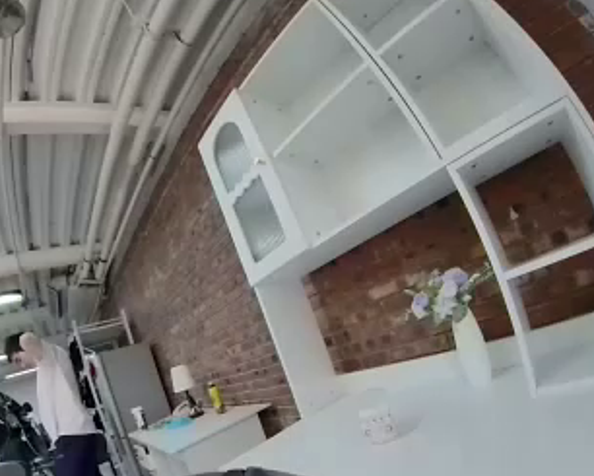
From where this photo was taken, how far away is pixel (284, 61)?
Estimated at 1.009 m.
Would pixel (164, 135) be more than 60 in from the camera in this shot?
yes
